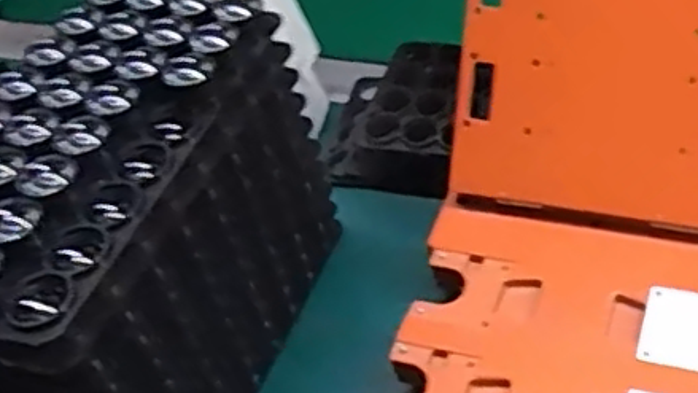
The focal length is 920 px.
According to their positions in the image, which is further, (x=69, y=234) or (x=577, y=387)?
(x=577, y=387)

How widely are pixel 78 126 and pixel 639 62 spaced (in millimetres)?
264

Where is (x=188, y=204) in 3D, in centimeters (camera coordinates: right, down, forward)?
(-6.7, 0.3, 40.9)

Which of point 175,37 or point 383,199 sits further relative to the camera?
point 383,199

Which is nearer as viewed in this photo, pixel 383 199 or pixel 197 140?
pixel 197 140

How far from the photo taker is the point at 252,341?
0.481m

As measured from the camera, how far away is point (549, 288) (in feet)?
1.513

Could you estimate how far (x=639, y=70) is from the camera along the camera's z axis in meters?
0.450

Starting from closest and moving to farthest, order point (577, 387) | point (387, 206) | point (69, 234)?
point (69, 234)
point (577, 387)
point (387, 206)

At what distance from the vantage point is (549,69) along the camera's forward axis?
472 mm

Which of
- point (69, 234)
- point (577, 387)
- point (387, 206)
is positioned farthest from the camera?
point (387, 206)

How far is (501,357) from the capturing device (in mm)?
438

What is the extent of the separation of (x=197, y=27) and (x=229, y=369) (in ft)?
0.541

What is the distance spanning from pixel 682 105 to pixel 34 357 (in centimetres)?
30.9

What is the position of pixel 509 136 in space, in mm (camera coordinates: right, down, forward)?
(85, -32, 481)

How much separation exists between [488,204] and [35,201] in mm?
229

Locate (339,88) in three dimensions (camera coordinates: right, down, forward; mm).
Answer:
(-5, -76, 653)

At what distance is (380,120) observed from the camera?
565 millimetres

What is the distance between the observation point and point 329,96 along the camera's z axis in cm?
63.2

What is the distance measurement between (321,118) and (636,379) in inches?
10.98

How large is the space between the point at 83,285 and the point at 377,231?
225mm

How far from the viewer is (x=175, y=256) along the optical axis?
40.8 cm

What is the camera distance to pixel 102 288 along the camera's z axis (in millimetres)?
365
